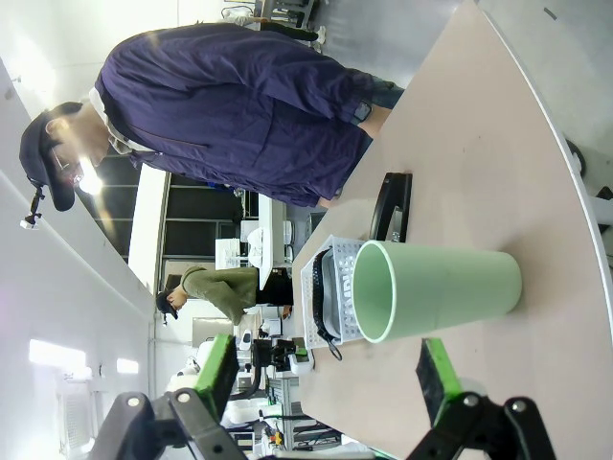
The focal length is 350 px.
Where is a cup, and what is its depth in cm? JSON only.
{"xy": [435, 288], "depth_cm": 25.7}
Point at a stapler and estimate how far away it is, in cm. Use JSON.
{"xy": [392, 206], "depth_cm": 51.8}
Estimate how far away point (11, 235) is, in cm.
168.7
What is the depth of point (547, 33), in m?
0.90
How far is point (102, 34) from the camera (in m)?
2.91
